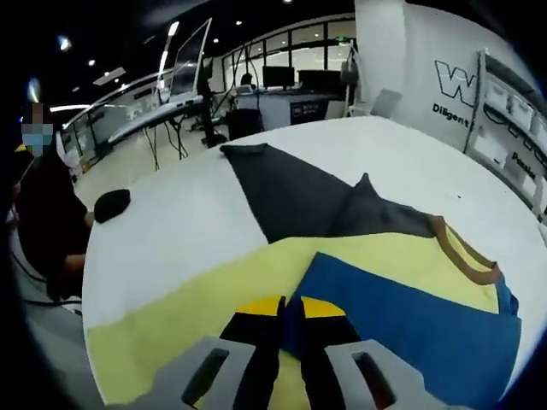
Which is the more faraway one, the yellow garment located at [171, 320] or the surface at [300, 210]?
surface at [300, 210]
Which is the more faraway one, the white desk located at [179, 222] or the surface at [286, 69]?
surface at [286, 69]
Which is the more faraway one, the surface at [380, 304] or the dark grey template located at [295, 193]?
dark grey template located at [295, 193]
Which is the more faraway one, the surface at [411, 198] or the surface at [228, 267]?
surface at [411, 198]
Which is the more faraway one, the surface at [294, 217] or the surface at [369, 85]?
surface at [369, 85]
